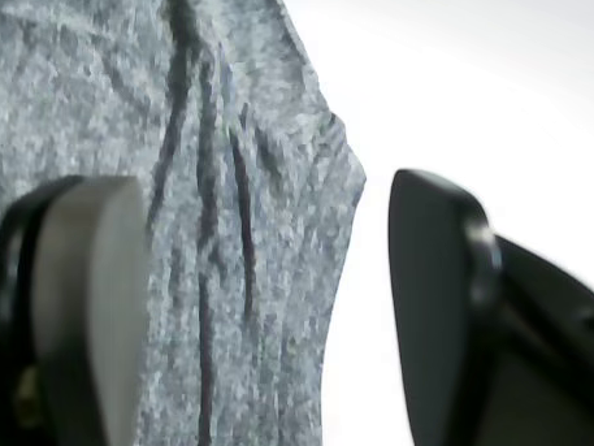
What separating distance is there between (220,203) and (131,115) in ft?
0.156

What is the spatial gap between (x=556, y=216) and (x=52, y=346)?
0.933ft

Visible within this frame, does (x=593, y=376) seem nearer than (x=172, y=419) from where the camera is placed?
Yes

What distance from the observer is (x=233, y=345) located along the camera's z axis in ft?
0.841

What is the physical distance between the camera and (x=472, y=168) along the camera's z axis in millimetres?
316

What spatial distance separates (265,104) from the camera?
28.7 centimetres

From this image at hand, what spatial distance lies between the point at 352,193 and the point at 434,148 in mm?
48

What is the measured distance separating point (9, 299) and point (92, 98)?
0.202 m

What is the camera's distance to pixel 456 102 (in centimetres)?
32.3

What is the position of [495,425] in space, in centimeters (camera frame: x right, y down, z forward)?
(2.4, 2.4, 8.6)

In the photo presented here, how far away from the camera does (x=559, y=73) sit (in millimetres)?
349

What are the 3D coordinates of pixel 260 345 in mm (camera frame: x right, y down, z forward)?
(-14, 45, 260)

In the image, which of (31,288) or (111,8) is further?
(111,8)

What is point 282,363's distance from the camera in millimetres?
260

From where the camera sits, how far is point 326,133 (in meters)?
0.291

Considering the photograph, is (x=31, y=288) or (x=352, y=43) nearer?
(x=31, y=288)

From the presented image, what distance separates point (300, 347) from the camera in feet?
0.868

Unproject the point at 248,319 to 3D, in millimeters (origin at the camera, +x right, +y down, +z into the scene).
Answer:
(-18, 36, 261)

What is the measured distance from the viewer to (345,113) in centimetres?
30.2

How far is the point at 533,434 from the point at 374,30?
264 mm
